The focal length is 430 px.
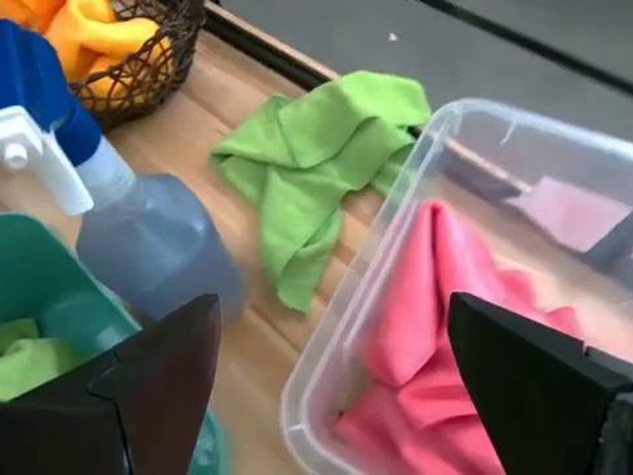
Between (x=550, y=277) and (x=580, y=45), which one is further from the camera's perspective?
(x=580, y=45)

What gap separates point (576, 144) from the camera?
28.0 cm

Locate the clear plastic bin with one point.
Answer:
[449, 145]

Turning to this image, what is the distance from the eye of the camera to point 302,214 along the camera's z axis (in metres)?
0.42

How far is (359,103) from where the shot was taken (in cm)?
42.9

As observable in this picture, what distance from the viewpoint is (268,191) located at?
1.402 feet

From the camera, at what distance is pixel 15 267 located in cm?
34.2

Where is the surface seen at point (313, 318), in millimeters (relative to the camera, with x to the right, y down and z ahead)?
(-3, 73, 388)

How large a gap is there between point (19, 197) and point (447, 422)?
489mm

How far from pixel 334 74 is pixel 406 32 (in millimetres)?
1488

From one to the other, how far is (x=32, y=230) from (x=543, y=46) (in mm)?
1936

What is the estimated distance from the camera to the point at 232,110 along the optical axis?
19.98 inches

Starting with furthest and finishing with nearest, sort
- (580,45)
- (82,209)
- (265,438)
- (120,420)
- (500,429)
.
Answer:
(580,45)
(265,438)
(82,209)
(500,429)
(120,420)

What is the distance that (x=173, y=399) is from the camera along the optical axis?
7.5 cm

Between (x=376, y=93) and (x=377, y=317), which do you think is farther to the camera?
(x=376, y=93)

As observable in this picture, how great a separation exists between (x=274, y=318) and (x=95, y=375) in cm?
33.0

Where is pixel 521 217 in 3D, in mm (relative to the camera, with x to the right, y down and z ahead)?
(167, -17, 356)

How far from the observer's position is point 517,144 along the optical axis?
300 mm
